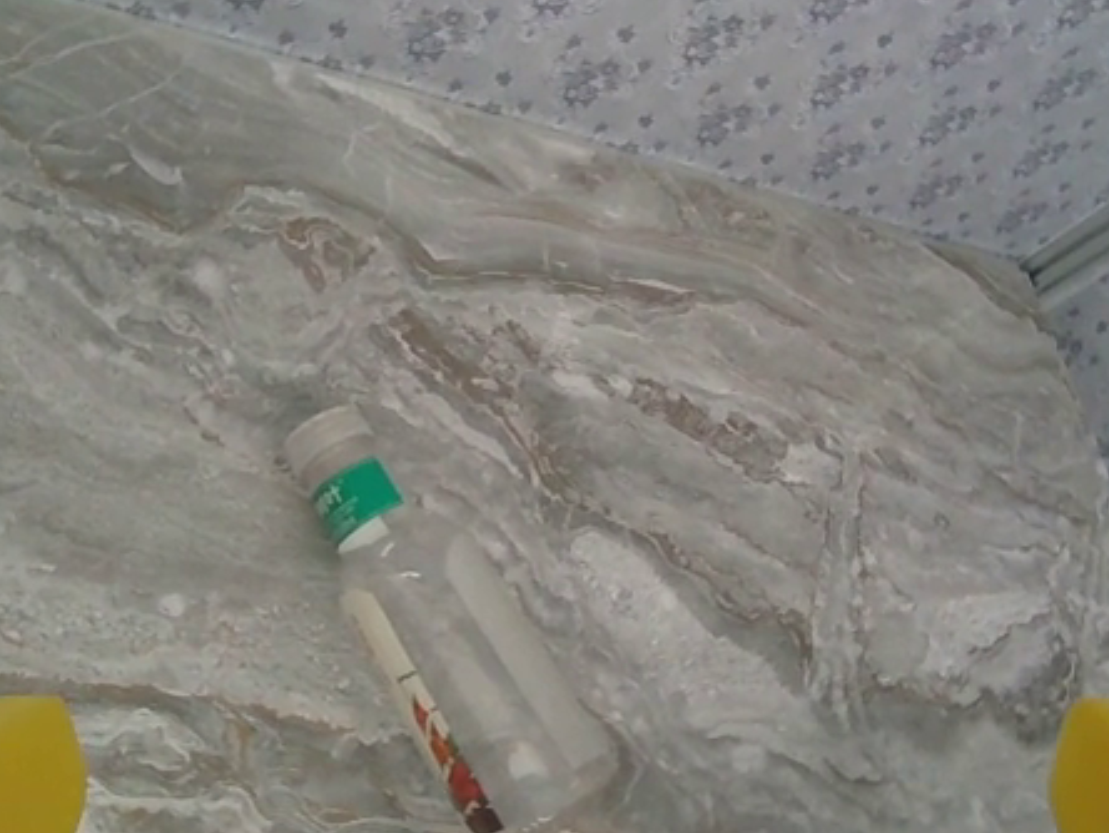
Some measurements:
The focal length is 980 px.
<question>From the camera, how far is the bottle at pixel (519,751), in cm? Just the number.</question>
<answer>40.3</answer>
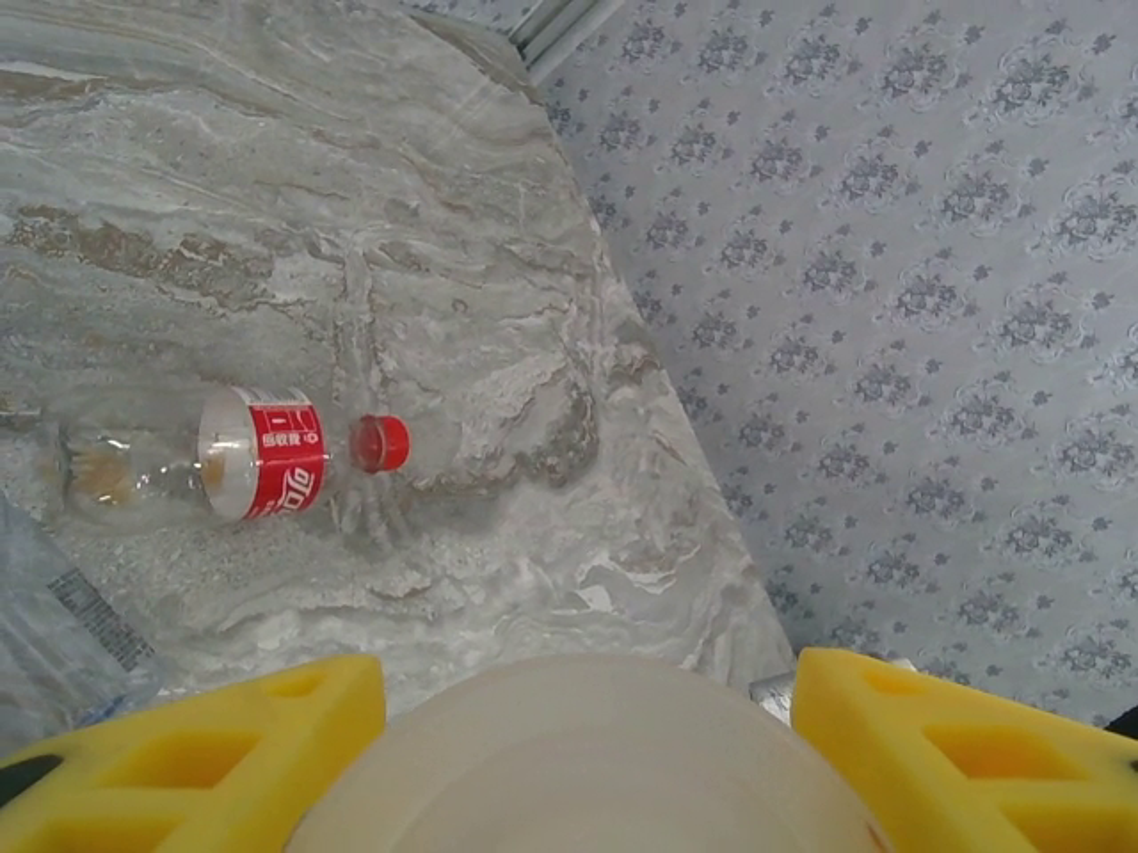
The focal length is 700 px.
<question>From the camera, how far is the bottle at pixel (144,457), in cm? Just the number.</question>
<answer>32.0</answer>
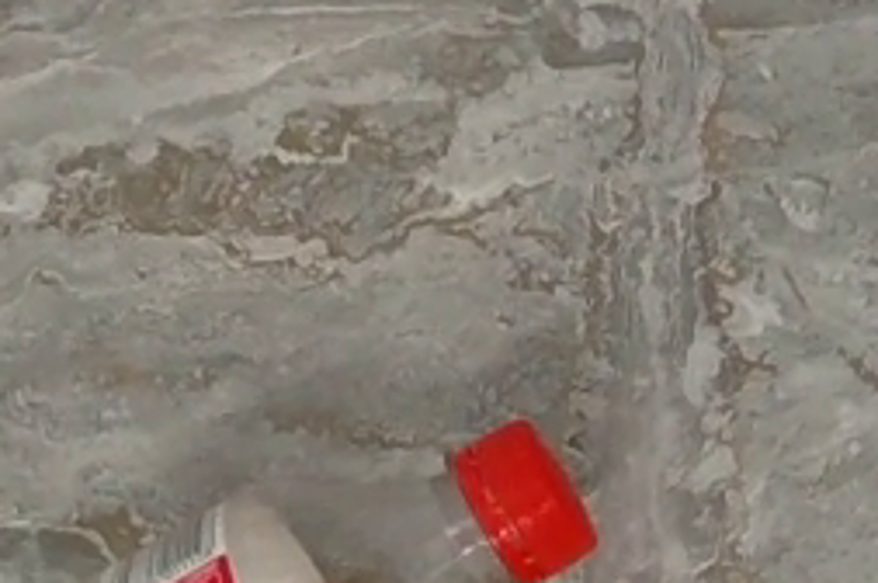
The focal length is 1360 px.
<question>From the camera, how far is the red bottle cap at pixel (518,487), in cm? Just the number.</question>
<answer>26.2</answer>
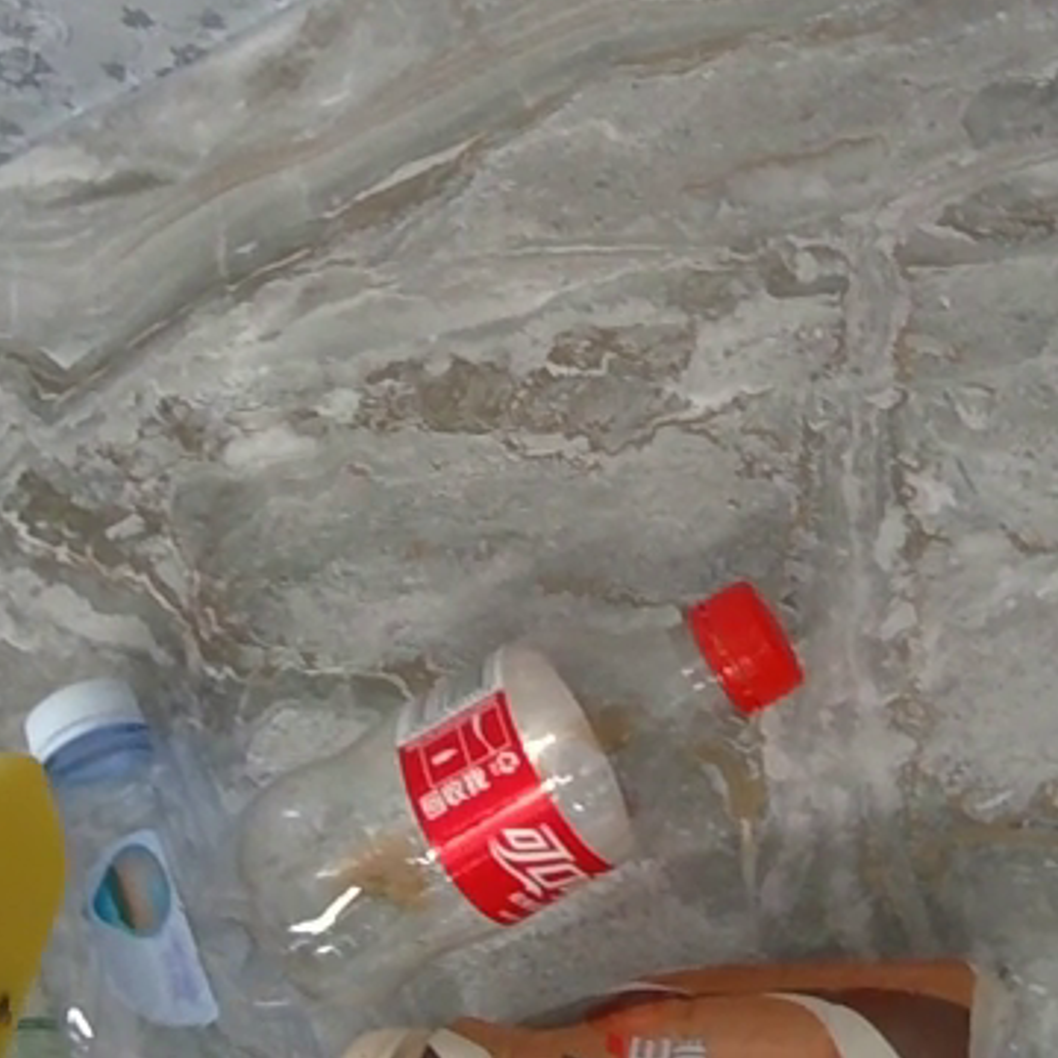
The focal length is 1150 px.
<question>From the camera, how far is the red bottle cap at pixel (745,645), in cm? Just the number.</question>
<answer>27.4</answer>
